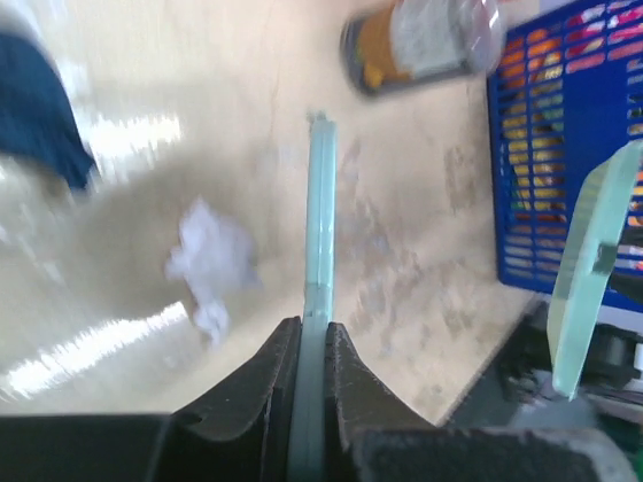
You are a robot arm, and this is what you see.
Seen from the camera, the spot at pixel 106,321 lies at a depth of 24.6 centimetres.
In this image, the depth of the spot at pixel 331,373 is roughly 9.7 centimetres.
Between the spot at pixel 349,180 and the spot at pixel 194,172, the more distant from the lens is the spot at pixel 349,180.
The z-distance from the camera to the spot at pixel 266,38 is 32.5 centimetres.
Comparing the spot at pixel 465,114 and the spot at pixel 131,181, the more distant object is the spot at pixel 465,114.
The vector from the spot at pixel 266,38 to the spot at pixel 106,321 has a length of 21.9 centimetres.
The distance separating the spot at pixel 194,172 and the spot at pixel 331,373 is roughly 21.7 centimetres.
